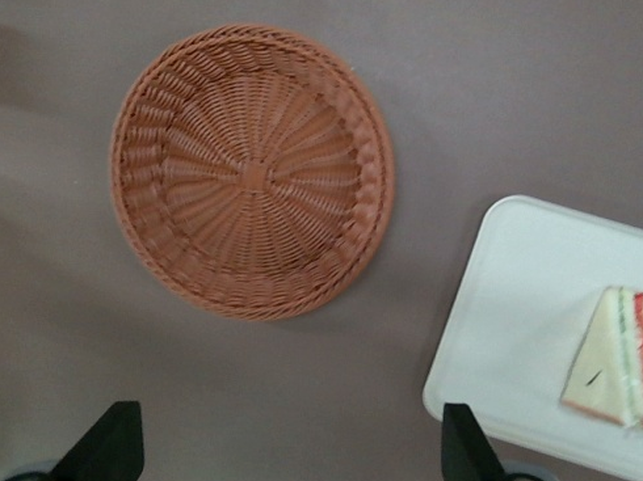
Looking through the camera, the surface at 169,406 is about 24.8 in away.
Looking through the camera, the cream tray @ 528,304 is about 21.3 in away.
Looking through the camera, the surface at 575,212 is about 20.4 in away.
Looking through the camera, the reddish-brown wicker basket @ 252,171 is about 21.5 in away.
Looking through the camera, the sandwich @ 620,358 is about 21.0 in away.
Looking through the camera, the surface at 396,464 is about 23.6 in away.
